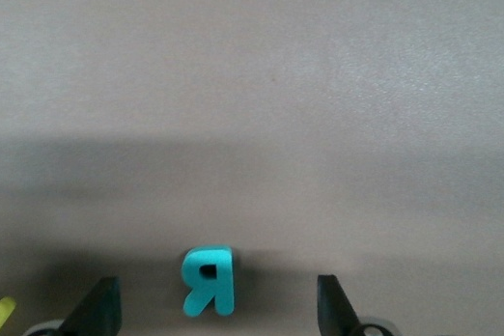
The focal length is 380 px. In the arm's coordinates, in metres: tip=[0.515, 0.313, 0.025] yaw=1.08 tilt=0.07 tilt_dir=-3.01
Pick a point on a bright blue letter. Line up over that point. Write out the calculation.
Bright blue letter: pixel (208, 265)
Spot straight below the gripper: (222, 266)
Gap right in the picture: about -0.008 m
Gap up in the picture: about -0.001 m
Picture right, in the arm's axes = (cos(yaw), sin(yaw)) = (cos(1.08), sin(1.08)) = (0.471, 0.882)
Picture up, in the arm's axes = (-sin(yaw), cos(yaw)) = (-0.882, 0.471)
Move = gap right * picture right + gap up * picture up = -0.008 * (0.471, 0.882) + (-0.001) * (-0.882, 0.471) = (-0.003, -0.008) m
Target = tip + move = (0.515, 0.313) + (-0.003, -0.008) = (0.512, 0.305) m
Length of the move = sqrt((-0.003)^2 + (-0.008)^2) = 0.009 m
Lined up already (within 0.02 m)? 0.009 < 0.02, so yes
